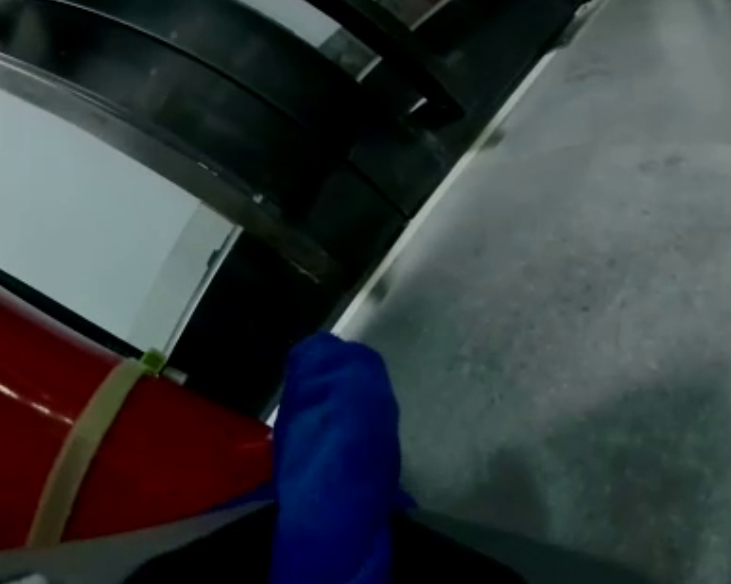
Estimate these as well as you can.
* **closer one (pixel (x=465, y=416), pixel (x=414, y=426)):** pixel (x=465, y=416)
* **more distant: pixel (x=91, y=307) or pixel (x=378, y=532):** pixel (x=91, y=307)
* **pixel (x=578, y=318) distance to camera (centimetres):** 14.2
